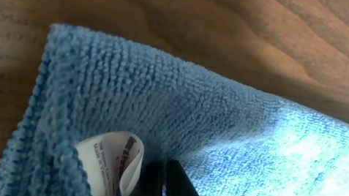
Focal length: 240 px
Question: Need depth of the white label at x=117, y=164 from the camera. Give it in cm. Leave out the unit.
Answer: 7.5

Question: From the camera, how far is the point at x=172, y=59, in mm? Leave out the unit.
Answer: 78

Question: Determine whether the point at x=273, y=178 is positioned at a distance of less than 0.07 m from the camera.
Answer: no

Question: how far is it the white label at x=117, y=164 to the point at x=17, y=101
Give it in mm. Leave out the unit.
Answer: 36

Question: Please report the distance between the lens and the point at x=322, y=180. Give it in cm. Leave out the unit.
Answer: 15.1

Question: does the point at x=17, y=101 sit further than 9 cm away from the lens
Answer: no

